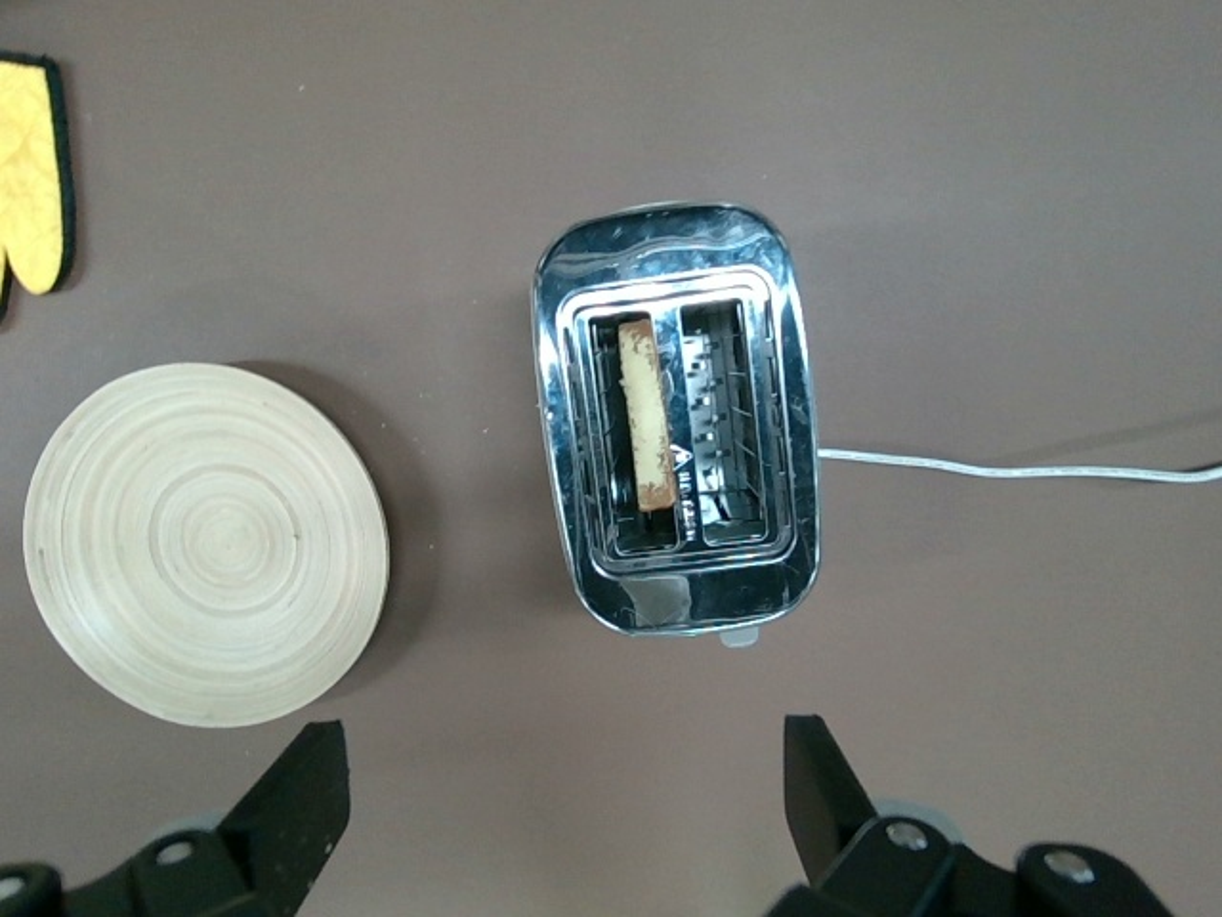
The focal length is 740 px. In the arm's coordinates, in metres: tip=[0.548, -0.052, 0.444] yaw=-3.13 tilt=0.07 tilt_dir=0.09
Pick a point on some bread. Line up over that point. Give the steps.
Bread: pixel (648, 428)
Spot straight below the gripper: (627, 501)
Offset right in the image ≈ 0.014 m
Offset up in the image ≈ 0.045 m
Image right, in the arm's axes = (cos(yaw), sin(yaw)) = (cos(-3.13), sin(-3.13)) = (-1.000, -0.012)
Image up, in the arm's axes = (-sin(yaw), cos(yaw)) = (0.012, -1.000)
Move = offset right × image right + offset up × image up = 0.014 × (-1.000, -0.012) + 0.045 × (0.012, -1.000) = (-0.013, -0.045) m
New position = tip + move = (0.548, -0.052) + (-0.013, -0.045) = (0.535, -0.097) m
Distance to move = √((-0.013)² + (-0.045)²) = 0.047 m
Lined up before moving (within 0.02 m)? 0.047 ≥ 0.02, so no
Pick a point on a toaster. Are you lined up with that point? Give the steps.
Toaster: pixel (667, 260)
Spot straight below the gripper: (627, 501)
Offset right in the image ≈ 0.026 m
Offset up in the image ≈ 0.140 m
Image right, in the arm's axes = (cos(yaw), sin(yaw)) = (cos(-3.13), sin(-3.13)) = (-1.000, -0.012)
Image up, in the arm's axes = (-sin(yaw), cos(yaw)) = (0.012, -1.000)
Move = offset right × image right + offset up × image up = 0.026 × (-1.000, -0.012) + 0.140 × (0.012, -1.000) = (-0.024, -0.140) m
New position = tip + move = (0.548, -0.052) + (-0.024, -0.140) = (0.524, -0.192) m
Distance to move = √((-0.024)² + (-0.140)²) = 0.142 m
Lined up (within 0.02 m)? 0.142 ≥ 0.02, so no
